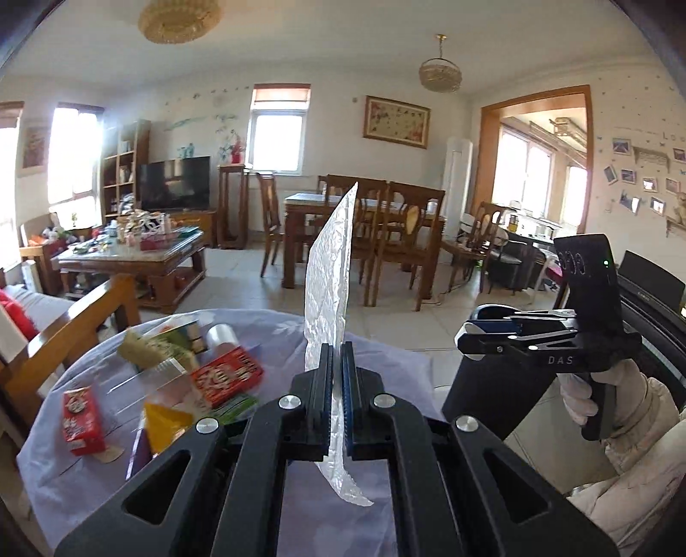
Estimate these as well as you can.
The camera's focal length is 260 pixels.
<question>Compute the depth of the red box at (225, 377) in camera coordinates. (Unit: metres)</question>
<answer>around 0.26 m</answer>
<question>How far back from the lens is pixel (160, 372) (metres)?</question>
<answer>around 0.25 m</answer>
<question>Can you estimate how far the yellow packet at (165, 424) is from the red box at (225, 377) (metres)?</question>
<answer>around 0.09 m</answer>
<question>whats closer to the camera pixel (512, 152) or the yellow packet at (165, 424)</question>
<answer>the yellow packet at (165, 424)</answer>
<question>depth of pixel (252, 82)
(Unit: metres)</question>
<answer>around 2.76 m</answer>
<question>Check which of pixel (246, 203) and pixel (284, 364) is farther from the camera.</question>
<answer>pixel (246, 203)</answer>
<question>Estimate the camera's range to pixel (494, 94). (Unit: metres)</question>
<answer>around 2.48 m</answer>
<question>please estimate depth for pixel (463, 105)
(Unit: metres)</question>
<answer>around 3.01 m</answer>
